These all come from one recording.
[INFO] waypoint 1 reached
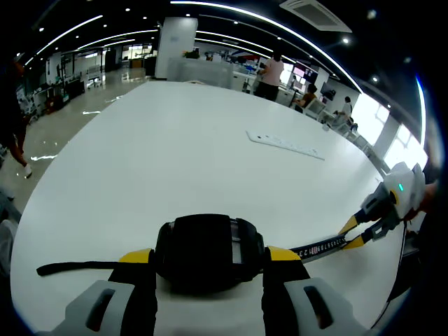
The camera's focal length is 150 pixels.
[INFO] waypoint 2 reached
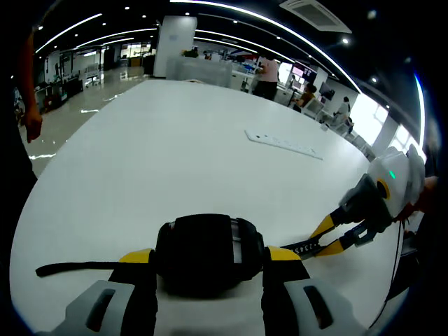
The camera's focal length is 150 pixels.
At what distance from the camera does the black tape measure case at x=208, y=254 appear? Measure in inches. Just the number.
2.8
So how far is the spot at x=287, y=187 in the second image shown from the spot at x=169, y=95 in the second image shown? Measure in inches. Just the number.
19.1
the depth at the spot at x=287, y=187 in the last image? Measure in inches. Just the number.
10.1
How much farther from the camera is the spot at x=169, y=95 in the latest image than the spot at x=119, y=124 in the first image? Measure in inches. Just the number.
6.9
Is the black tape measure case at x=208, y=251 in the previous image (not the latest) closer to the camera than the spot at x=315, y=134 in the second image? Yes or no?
yes
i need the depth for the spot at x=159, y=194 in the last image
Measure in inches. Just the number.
7.4
